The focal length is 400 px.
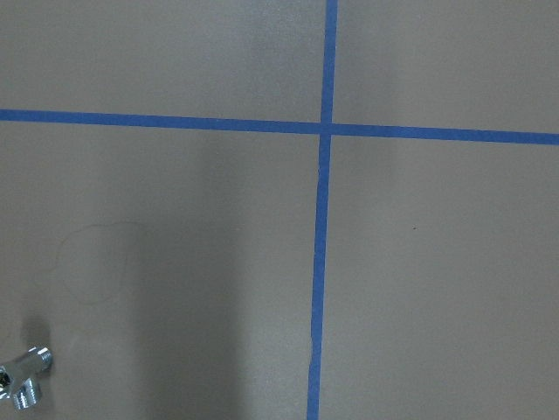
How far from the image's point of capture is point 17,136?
353mm

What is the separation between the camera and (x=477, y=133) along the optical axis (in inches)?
14.02

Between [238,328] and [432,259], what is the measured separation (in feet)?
0.597

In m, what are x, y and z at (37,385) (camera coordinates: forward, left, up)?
(0.327, 0.198, -0.144)

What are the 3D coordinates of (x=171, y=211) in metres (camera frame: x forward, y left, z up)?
(0.354, 0.095, -0.002)

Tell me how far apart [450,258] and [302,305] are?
0.137 meters

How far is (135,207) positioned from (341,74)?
21.5 cm

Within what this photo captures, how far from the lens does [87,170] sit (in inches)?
13.92

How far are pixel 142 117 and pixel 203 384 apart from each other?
0.786 ft

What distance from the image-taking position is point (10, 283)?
13.87 inches

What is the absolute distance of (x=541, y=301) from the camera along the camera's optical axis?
357 millimetres

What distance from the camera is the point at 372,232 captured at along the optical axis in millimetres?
356

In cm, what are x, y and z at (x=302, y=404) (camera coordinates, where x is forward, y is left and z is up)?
(35.4, -2.0, -17.2)

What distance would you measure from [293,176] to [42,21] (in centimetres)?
26.0

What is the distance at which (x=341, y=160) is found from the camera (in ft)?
1.167

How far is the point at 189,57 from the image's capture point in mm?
355

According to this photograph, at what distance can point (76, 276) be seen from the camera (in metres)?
0.353

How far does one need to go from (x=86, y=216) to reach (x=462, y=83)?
352mm
